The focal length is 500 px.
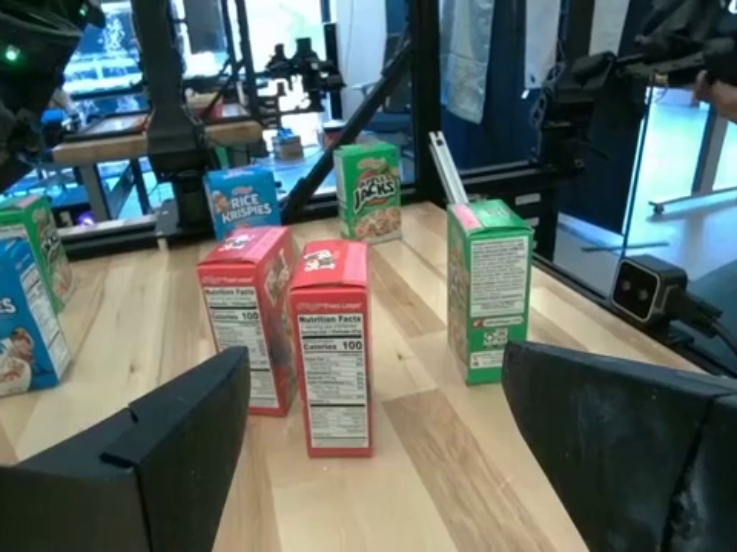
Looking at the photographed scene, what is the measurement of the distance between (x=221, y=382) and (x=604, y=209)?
305.5 cm

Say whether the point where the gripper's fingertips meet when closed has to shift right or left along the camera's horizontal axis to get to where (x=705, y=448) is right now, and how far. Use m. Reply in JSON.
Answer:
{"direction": "right", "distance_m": 0.037}

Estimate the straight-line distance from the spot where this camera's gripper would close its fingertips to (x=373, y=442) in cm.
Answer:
23.7

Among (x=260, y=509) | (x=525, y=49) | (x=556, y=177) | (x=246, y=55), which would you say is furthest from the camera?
(x=525, y=49)

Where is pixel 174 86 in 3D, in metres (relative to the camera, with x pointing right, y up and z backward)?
(-0.255, 0.249, -0.634)

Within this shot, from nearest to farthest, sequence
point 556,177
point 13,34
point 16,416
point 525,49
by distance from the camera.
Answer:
point 13,34 → point 16,416 → point 556,177 → point 525,49

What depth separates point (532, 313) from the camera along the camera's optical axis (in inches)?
18.56

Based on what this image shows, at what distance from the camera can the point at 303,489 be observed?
0.967ft

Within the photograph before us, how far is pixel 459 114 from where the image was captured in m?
3.693

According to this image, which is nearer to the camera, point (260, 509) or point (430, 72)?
point (260, 509)

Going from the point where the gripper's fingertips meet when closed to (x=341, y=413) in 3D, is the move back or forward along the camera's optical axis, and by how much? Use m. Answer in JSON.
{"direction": "forward", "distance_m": 0.191}

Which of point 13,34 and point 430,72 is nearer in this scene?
point 13,34

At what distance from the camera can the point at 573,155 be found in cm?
86.7

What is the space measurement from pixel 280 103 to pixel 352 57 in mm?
1817

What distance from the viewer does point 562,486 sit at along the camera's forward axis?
88 millimetres

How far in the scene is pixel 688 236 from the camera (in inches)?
110.69

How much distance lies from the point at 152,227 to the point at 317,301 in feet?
1.848

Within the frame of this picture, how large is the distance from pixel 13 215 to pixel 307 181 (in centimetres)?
39.1

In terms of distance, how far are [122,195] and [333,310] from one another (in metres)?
2.718

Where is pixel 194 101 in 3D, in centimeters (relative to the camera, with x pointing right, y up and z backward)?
(-71.5, 71.3, -198.5)

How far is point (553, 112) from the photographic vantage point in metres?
0.844

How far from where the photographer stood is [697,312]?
39.8cm

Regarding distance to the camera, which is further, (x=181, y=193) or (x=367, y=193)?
(x=181, y=193)

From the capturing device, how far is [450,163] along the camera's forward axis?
75.9cm

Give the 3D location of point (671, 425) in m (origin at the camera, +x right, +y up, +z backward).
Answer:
(0.037, -0.019, -0.064)

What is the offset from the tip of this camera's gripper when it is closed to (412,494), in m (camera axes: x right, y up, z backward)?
(0.023, -0.106, -0.179)

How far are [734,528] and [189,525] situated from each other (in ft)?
0.224
